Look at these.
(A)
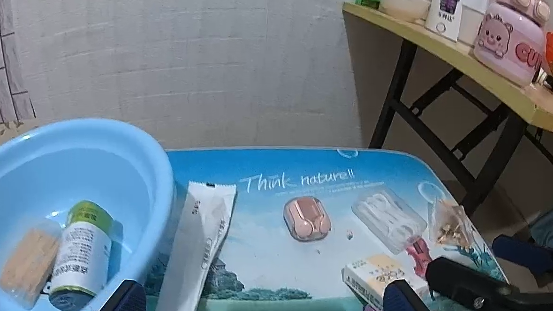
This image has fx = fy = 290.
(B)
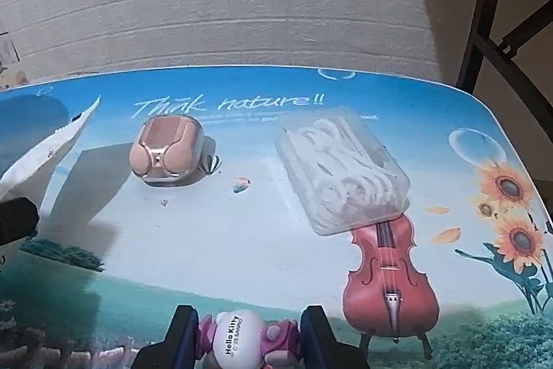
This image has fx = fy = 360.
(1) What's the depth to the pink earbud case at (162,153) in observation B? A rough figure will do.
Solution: 8 inches.
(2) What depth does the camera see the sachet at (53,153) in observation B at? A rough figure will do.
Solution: 6 inches.
